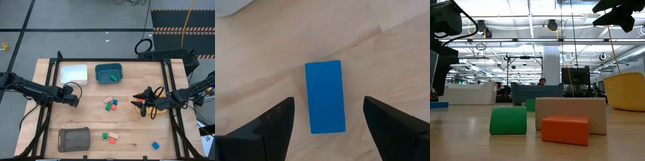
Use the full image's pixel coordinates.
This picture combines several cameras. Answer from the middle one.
gripper-frame offset to the blue brick at 324,96?
left by 0.2 cm, up by 0.0 cm and forward by 1.2 cm
